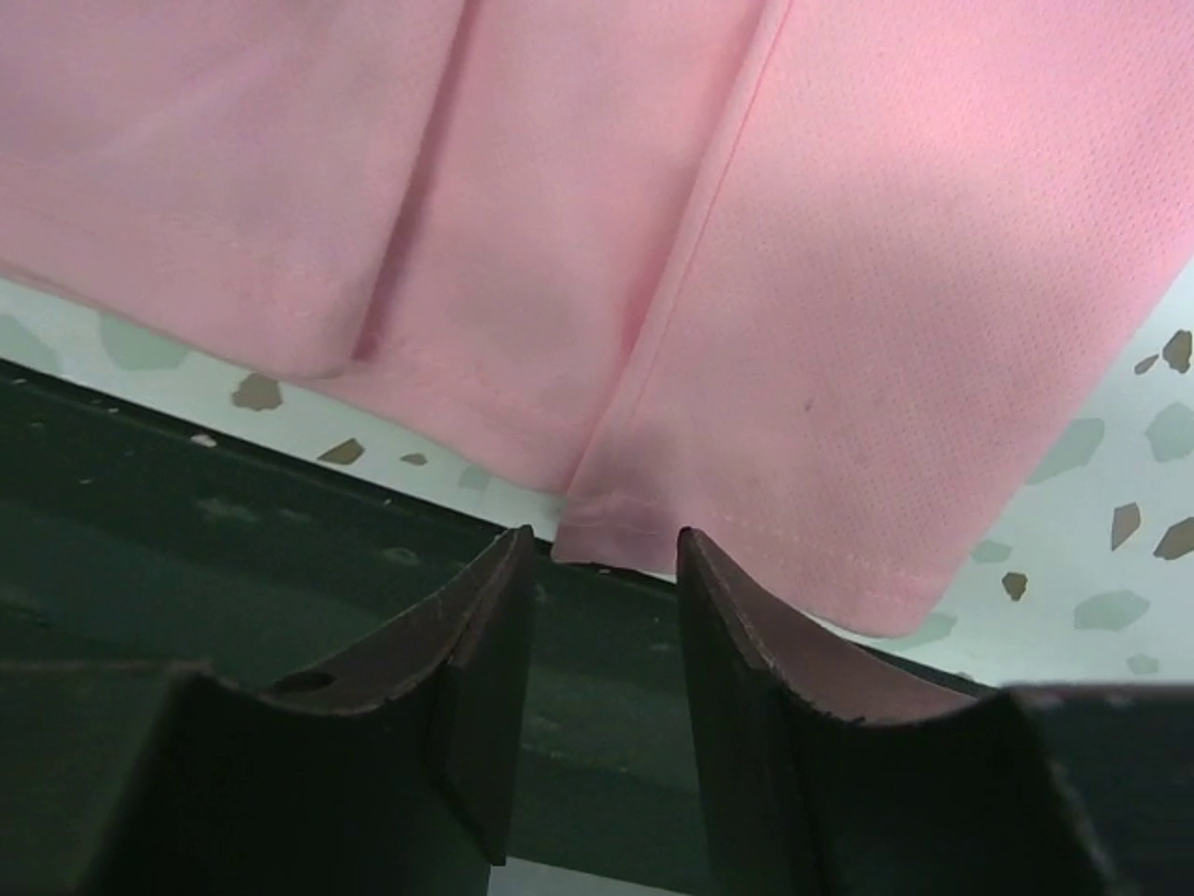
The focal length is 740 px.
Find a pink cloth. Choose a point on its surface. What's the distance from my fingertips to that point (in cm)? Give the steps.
Where the fingertips would meet: at (605, 548), depth ~ 14.9 cm
Pink cloth: at (773, 275), depth ~ 13.7 cm
Ahead = object depth - fingertip depth = 13.7 - 14.9 = -1.2 cm
Right of the fingertips ~ 3.2 cm
Down from the fingertips ~ -5.2 cm
Total distance = sqrt(ahead**2 + right**2 + down**2) = sqrt((-1.2)**2 + 3.2**2 + (-5.2)**2) = 6.2 cm
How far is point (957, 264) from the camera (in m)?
0.135
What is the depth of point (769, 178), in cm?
12.9
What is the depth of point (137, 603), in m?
0.168
